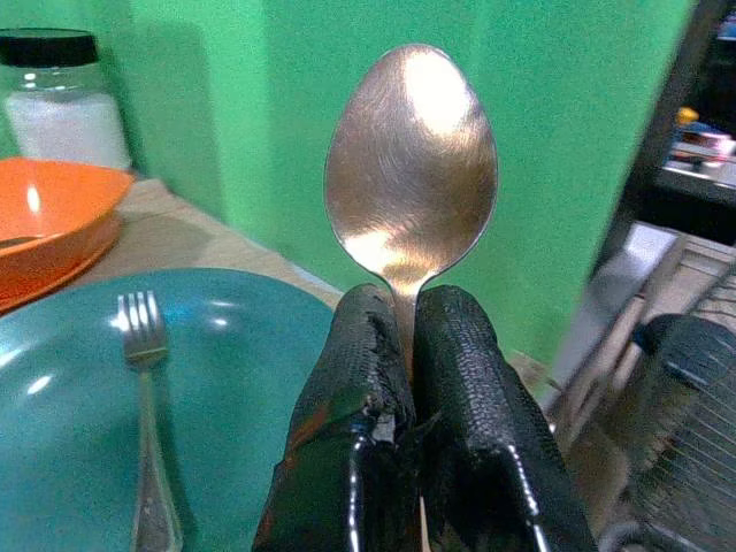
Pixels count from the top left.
Q: What depth would a depth sensor at the camera report for the point at <549, 360>?
Options: 5.1 inches | 1.4 inches | 10.0 inches | 2.6 inches
A: 10.0 inches
Q: closest to cam between the point at <79, 58> and the spoon at <409, 160>?
Options: the point at <79, 58> | the spoon at <409, 160>
A: the spoon at <409, 160>
Q: So how far away from us is the point at <263, 22> in this picture?
Options: 12.1 inches | 20.5 inches | 4.3 inches | 7.2 inches
A: 12.1 inches
Q: Judge whether the point at <31, 269> lies more than 15 inches away from the camera.
Options: No | Yes
A: No
